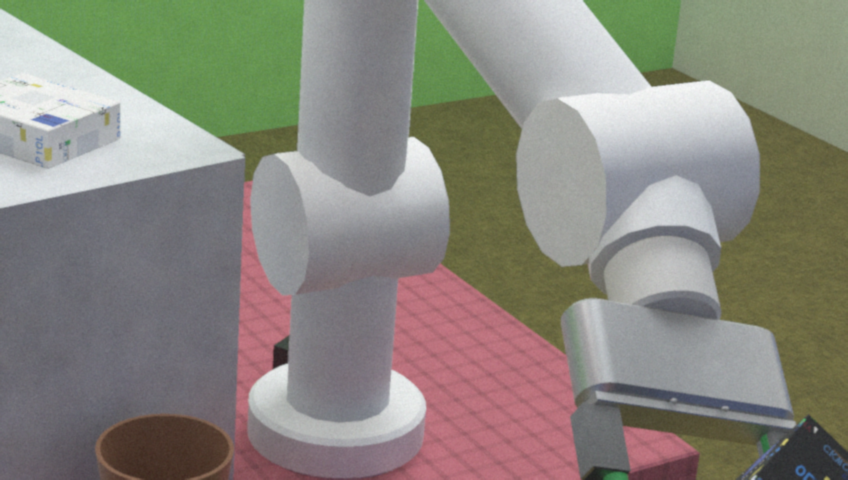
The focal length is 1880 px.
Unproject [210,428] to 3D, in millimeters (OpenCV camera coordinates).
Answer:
(-145, 128, 1275)

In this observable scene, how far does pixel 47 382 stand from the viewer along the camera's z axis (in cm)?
123.9

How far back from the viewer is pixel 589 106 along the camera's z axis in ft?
3.697

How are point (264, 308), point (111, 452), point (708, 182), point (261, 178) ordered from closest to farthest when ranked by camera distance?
1. point (708, 182)
2. point (111, 452)
3. point (261, 178)
4. point (264, 308)

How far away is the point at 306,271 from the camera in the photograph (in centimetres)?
132.5

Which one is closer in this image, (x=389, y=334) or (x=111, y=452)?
(x=111, y=452)

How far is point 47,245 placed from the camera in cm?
119.9

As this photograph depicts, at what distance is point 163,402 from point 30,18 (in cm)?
274.5

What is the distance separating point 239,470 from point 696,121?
469mm

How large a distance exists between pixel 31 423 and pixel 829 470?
0.550 metres

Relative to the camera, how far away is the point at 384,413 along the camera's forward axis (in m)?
1.426

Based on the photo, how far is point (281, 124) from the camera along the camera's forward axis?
4363 mm

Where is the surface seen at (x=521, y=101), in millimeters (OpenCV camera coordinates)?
(61, -87, 1176)

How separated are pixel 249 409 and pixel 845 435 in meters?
1.984

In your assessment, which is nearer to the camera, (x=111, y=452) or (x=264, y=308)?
(x=111, y=452)

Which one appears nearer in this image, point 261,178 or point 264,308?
point 261,178

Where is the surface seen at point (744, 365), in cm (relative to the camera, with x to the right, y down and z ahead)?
(18.6, 7.3, 109.0)

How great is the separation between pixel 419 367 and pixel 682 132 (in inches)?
19.63

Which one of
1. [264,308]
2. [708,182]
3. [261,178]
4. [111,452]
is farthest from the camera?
[264,308]

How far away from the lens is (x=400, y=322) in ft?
5.406

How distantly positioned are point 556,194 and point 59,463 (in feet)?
1.282

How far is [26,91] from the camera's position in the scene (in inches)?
50.47

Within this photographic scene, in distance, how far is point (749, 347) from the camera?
3.611 ft
